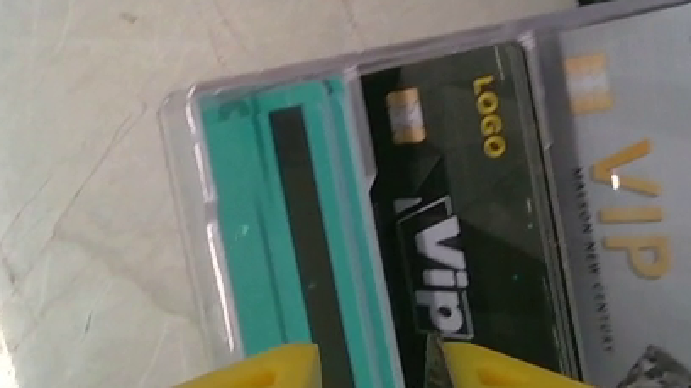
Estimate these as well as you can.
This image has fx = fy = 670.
Question: If the black card at (x=469, y=212) stays put, which way does the pale grey card at (x=664, y=229) go to reach it, right or left?
Answer: Left

Question: Which side should the gripper move toward to increase its distance from the teal card at (x=278, y=280)?
Answer: Right

Question: Compared with the teal card at (x=278, y=280), is the black card at (x=469, y=212) down or up in the picture?
Answer: Up

